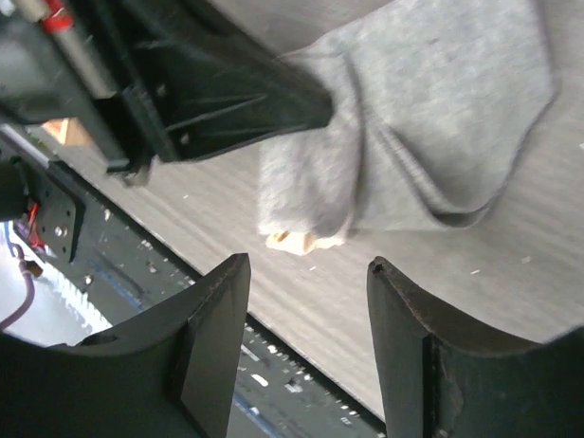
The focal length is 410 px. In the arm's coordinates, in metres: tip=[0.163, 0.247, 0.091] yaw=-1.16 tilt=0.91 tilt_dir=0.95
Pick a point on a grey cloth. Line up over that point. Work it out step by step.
Grey cloth: at (434, 73)
Going straight down, the gripper lands at: (390, 234)
Gap right in the image: about 0.023 m
Gap up in the image: about 0.077 m
Image right, in the arm's axes = (cos(yaw), sin(yaw)) = (cos(-1.16), sin(-1.16)) = (0.399, -0.917)
Image up, in the arm's axes = (-sin(yaw), cos(yaw)) = (0.917, 0.399)
Move = gap right * image right + gap up * image up = 0.023 * (0.399, -0.917) + 0.077 * (0.917, 0.399) = (0.080, 0.010) m
Target = tip + move = (0.163, 0.247) + (0.080, 0.010) = (0.243, 0.257) m
Length of the move = sqrt(0.080^2 + 0.010^2) = 0.081 m
Lined up before moving (within 0.02 m)? 0.081 >= 0.02, so no
